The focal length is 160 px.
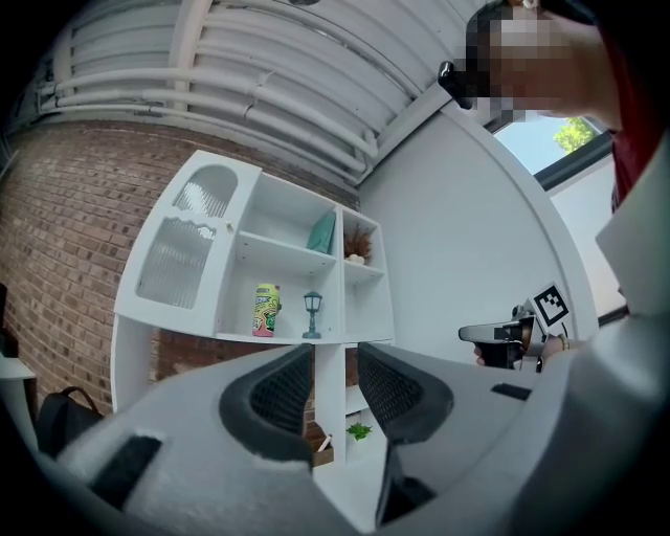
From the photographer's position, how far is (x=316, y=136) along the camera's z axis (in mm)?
971

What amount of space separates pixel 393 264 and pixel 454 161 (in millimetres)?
791

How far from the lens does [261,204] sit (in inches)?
29.17

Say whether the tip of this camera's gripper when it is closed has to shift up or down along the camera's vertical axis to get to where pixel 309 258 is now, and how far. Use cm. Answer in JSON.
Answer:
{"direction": "up", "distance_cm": 8.6}

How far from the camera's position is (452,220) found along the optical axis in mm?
733

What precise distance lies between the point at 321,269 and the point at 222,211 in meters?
0.47

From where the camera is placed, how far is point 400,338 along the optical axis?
33.13 inches

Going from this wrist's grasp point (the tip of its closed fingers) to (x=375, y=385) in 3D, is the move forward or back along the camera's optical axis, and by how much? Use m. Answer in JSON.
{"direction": "back", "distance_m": 0.026}

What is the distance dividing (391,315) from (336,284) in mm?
325

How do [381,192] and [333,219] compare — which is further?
[381,192]

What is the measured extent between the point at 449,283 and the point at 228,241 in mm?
946

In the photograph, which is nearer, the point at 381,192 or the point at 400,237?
the point at 400,237

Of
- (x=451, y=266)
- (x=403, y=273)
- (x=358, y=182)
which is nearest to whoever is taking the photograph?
(x=451, y=266)

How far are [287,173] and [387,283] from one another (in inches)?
43.51

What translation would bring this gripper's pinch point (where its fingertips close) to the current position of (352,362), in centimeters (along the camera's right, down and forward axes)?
(9.1, 52.2, 74.1)

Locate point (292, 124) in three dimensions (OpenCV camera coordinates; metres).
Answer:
(-0.316, -1.048, 0.909)

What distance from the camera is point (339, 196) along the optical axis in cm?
139.2

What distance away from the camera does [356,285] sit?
0.96 m

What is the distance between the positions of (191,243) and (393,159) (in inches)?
62.46

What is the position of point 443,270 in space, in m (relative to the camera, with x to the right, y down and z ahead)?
(0.562, 0.023, 0.733)

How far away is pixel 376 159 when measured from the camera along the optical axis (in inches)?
49.36

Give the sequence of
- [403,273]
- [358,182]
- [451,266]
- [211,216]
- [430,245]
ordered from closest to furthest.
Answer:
[211,216]
[451,266]
[430,245]
[403,273]
[358,182]

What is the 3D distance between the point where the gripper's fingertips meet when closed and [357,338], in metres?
0.52

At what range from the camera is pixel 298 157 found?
3.889 feet

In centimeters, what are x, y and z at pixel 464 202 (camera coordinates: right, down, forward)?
(69.8, -34.6, 68.4)

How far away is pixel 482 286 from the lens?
0.56 meters
